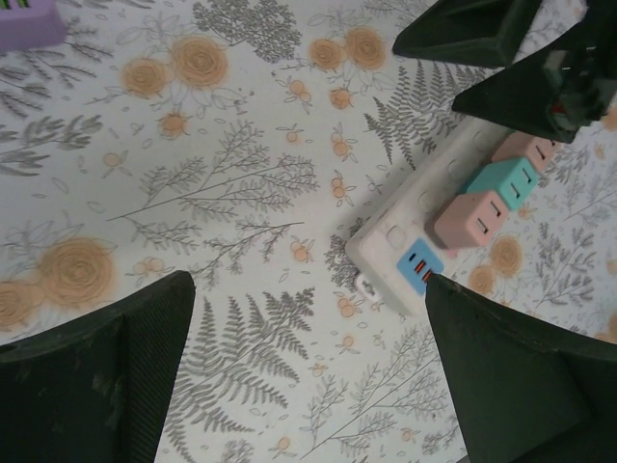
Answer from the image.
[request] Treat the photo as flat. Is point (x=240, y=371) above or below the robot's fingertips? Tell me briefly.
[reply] In the photo, point (x=240, y=371) is below the robot's fingertips.
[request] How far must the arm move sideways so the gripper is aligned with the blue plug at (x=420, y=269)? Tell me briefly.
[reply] Estimate: 89 mm to the right.
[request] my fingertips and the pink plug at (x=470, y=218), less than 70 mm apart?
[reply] no
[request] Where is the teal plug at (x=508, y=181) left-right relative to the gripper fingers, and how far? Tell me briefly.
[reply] 145 mm to the right, approximately.
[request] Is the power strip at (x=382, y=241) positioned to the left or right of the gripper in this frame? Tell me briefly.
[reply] Right for the power strip at (x=382, y=241).
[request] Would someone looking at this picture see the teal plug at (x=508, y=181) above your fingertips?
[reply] Yes.
